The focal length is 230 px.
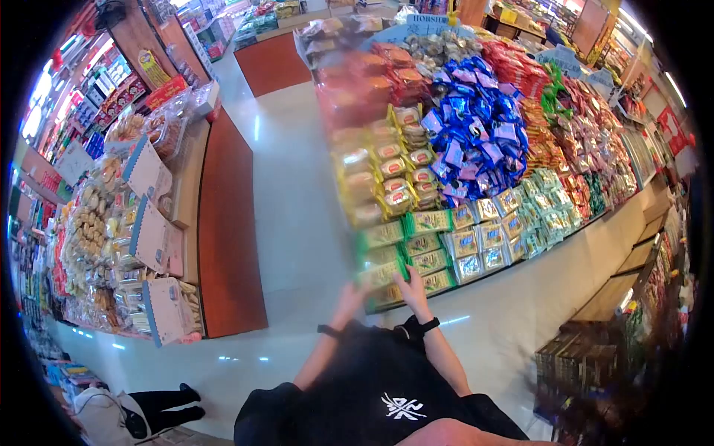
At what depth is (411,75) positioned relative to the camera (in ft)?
1.698

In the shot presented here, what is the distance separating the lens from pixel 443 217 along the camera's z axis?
628 millimetres

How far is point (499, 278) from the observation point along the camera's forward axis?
130.9cm

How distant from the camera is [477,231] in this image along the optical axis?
64.5cm

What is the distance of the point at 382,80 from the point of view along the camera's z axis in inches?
21.00

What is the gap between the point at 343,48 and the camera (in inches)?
22.33

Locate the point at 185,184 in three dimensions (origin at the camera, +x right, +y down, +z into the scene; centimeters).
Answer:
(-82.9, -19.0, 86.6)

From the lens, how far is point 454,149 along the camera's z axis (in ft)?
1.799

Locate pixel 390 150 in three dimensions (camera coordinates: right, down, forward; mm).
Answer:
(88, -192, 579)

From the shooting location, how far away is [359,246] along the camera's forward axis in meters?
0.692

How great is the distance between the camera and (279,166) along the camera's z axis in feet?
6.184
